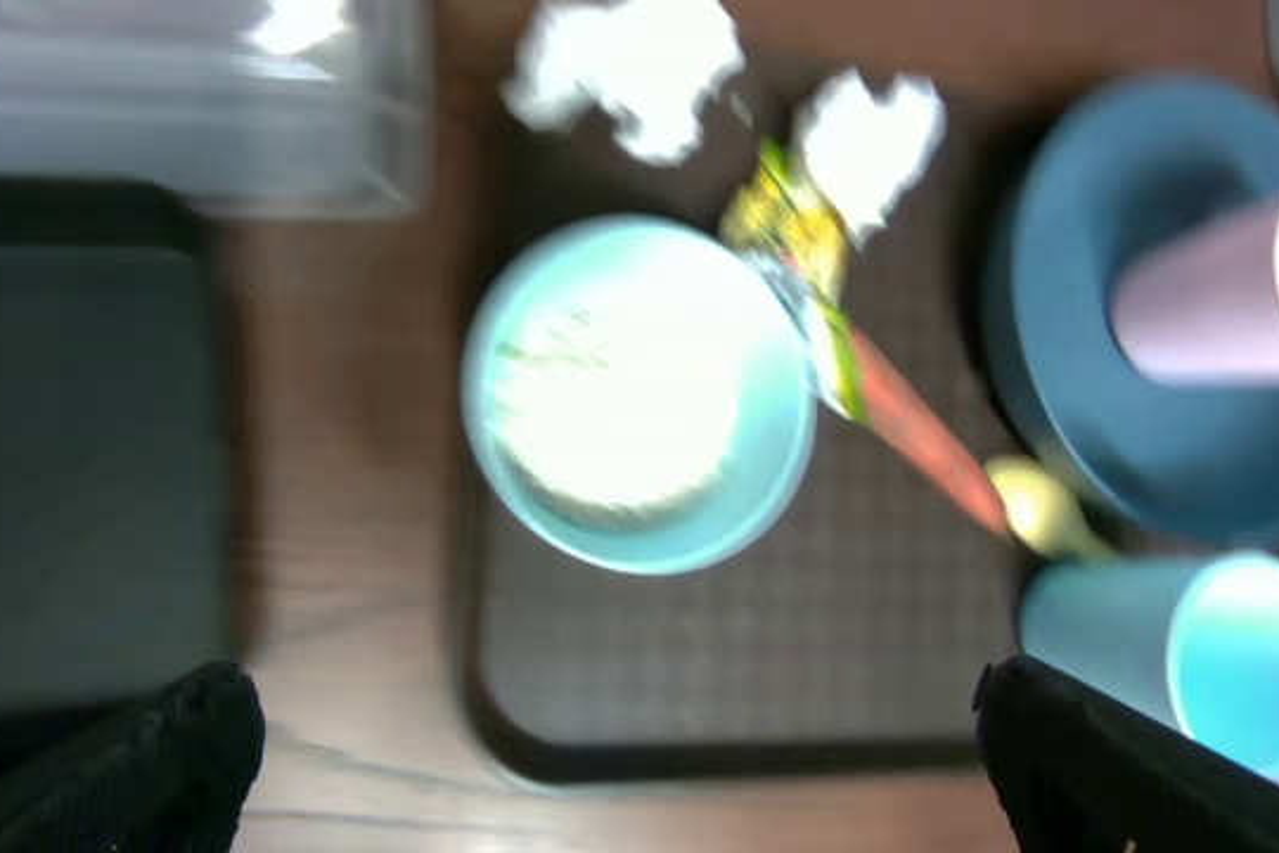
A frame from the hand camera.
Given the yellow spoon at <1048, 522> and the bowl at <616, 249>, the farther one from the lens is the yellow spoon.
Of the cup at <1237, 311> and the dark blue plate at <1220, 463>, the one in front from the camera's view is the cup.
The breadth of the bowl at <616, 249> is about 4.7 in.
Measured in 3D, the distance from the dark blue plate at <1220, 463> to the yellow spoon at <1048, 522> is 3.9 in.
